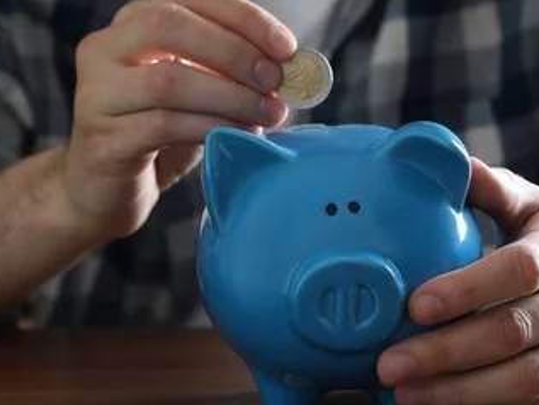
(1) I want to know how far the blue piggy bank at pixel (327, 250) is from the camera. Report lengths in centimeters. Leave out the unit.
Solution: 85.1
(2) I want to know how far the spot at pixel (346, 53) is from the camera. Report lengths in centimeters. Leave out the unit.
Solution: 133.4
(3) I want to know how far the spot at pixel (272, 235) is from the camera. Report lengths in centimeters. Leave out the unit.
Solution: 86.1
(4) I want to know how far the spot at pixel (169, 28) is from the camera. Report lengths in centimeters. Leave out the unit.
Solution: 95.4
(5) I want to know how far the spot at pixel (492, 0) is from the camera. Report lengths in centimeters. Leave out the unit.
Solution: 133.8
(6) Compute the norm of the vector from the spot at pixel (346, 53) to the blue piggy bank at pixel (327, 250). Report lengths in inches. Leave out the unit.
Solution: 19.7
